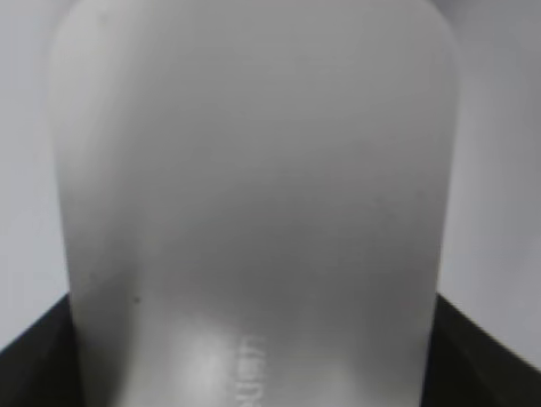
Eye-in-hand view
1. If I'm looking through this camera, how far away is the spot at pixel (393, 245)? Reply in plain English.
Seen from the camera, the spot at pixel (393, 245) lies at a depth of 3.7 inches.
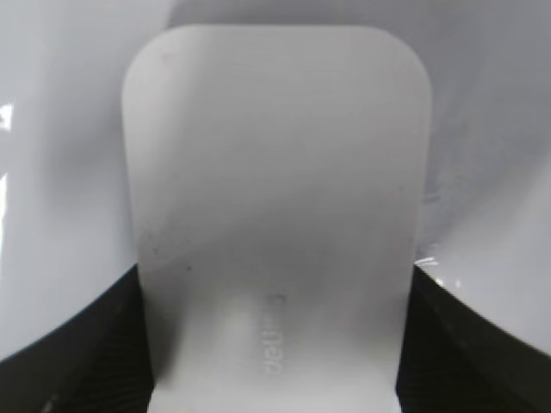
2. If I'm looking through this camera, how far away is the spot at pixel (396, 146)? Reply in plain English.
Seen from the camera, the spot at pixel (396, 146) lies at a depth of 3.4 inches.
